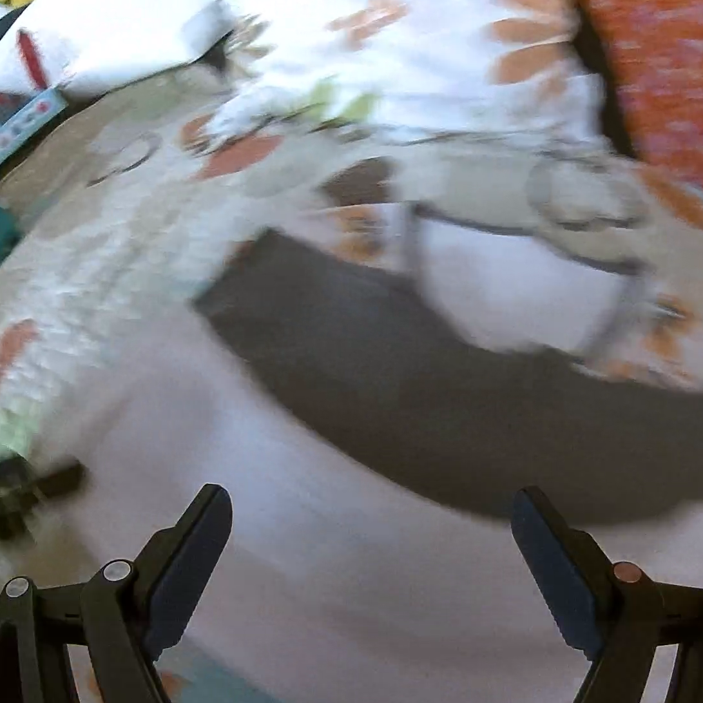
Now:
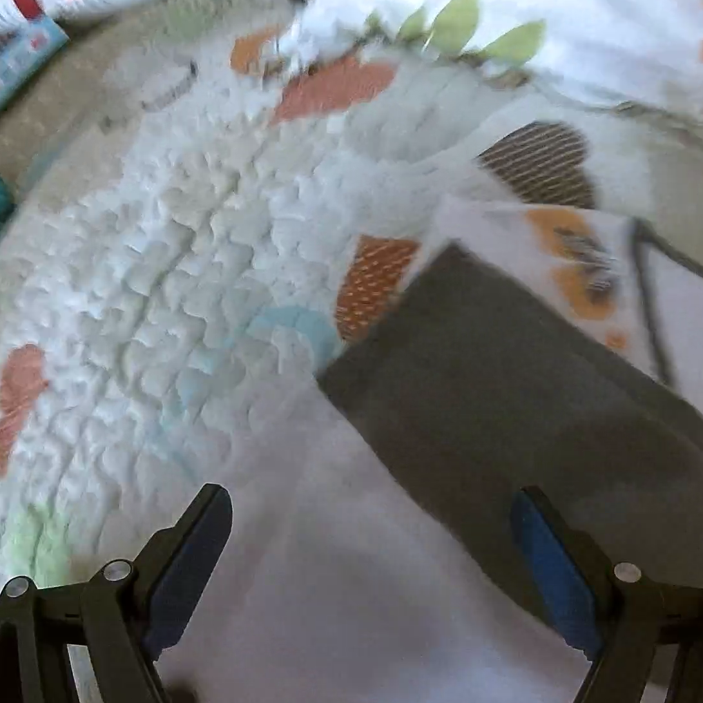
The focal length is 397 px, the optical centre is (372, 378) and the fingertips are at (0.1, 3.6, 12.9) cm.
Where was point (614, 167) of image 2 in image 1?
[415, 176]
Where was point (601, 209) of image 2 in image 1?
[393, 202]
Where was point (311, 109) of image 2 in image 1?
[224, 171]
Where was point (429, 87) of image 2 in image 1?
[298, 149]
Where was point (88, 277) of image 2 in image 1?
[73, 274]
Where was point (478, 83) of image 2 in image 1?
[330, 141]
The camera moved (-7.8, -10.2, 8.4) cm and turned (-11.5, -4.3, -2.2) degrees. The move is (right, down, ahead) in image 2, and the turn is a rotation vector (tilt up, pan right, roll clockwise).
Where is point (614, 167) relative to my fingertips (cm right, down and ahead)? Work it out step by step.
In image 1: (415, 176)
Lens distortion: too large to triangulate
Depth ≈ 17.6 cm
Right of the camera ≈ 14.2 cm
Down from the camera ≈ -12.4 cm
From the fingertips = (right, down, depth) - fingertips = (14.2, -12.4, 17.6) - (0.1, 3.6, 12.9) = (14.1, -16.0, 4.7) cm
Would the fingertips close on that exact spot? no
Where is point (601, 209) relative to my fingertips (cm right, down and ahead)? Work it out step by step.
In image 1: (393, 202)
Lens distortion: too large to triangulate
Depth ≈ 17.0 cm
Right of the camera ≈ 12.1 cm
Down from the camera ≈ -8.9 cm
From the fingertips = (right, down, depth) - fingertips = (12.1, -8.9, 17.0) - (0.1, 3.6, 12.9) = (12.0, -12.5, 4.1) cm
Would the fingertips close on that exact spot? no
